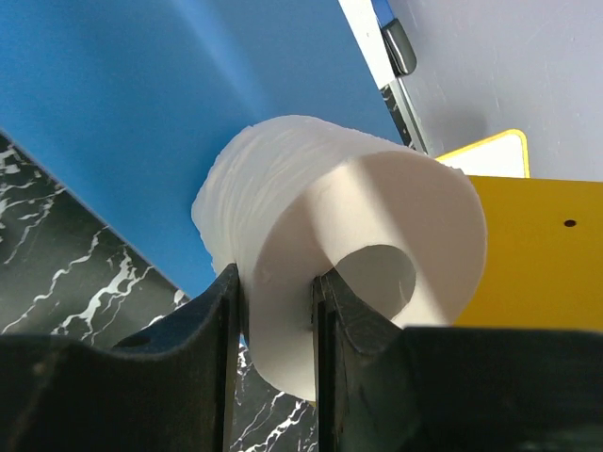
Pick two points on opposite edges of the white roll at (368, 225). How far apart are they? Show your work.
Physical span ~ 8.9 cm
Edges: (240, 280), (471, 182)
Span in pixels = sqrt((471 - 240)**2 + (280 - 182)**2) = 251 px
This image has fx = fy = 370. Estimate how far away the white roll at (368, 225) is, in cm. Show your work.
Distance from the camera = focal length * physical span / span in pixels = 370 * 8.9 / 251 = 13.1 cm
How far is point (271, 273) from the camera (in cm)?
11.9
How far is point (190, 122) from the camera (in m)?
0.196
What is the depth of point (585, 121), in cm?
40.1
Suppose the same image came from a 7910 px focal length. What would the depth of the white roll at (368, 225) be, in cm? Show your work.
Distance from the camera = focal length * physical span / span in pixels = 7910 * 8.9 / 251 = 280.5 cm
